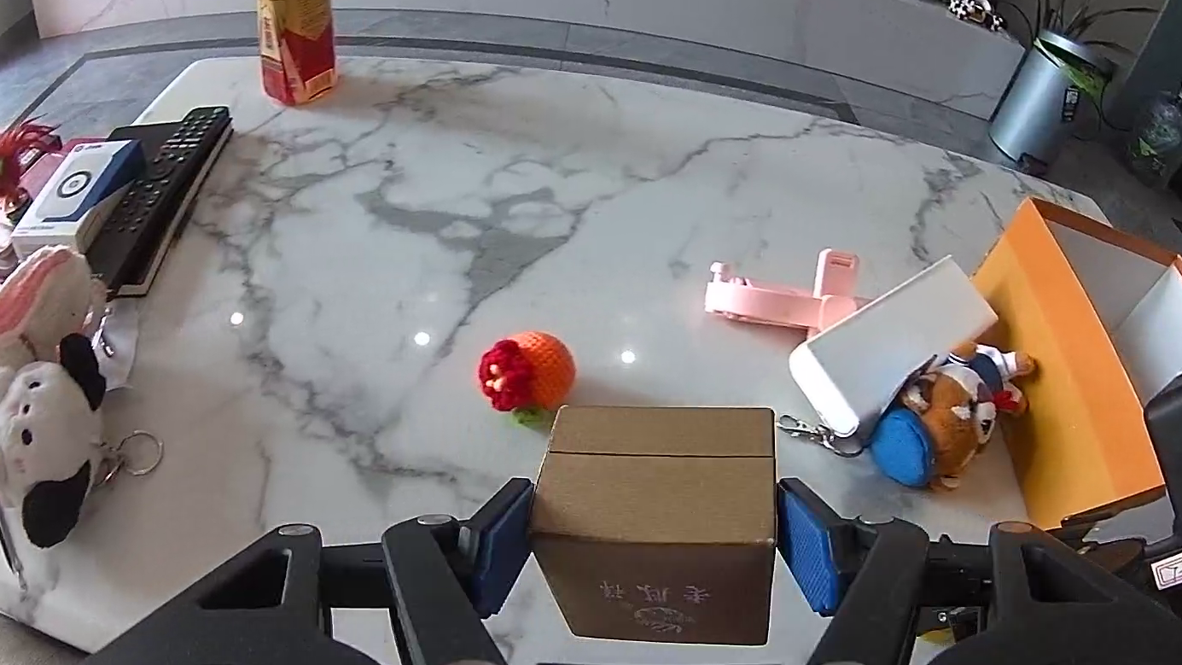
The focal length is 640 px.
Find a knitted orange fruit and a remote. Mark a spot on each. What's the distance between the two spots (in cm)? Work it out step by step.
Knitted orange fruit: at (526, 371), depth ≈ 31.0 cm
Remote: at (128, 252), depth ≈ 31.1 cm
Offset across the image ≈ 29.4 cm
Depth offset = 31.1 - 31.0 = 0.1 cm
Straight-line distance = sqrt(offset across the image^2 + depth offset^2) = sqrt(29.4^2 + 0.1^2) = 29.4 cm
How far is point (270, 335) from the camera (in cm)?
33.5
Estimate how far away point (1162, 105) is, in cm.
182.1
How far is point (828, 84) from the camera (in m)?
1.72
